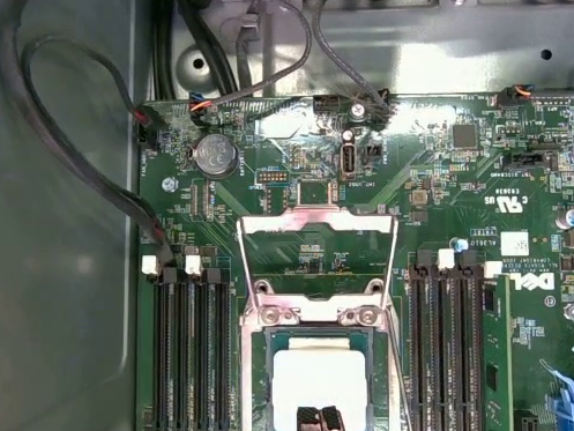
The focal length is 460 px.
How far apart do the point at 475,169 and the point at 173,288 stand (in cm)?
15.7

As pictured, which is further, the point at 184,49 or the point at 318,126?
the point at 184,49

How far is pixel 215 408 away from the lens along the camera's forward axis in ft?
0.709

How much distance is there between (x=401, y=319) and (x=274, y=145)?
0.105 m

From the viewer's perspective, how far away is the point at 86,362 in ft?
0.605

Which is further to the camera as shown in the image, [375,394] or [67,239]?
[375,394]

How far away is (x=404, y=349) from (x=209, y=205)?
0.386 feet

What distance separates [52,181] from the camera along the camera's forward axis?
16.6cm

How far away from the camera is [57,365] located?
165 millimetres

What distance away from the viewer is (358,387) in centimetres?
20.5

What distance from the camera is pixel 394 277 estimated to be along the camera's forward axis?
21.8 centimetres

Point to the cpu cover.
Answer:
[318, 218]

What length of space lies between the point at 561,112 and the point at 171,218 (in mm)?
199

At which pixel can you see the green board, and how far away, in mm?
(448, 180), 220 mm

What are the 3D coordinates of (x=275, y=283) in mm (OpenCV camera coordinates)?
(-6, 33, 223)

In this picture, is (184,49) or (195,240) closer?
(195,240)

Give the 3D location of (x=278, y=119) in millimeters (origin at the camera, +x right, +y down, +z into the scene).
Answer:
(-4, -48, 231)

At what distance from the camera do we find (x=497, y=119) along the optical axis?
0.727 ft

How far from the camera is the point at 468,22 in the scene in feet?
0.792
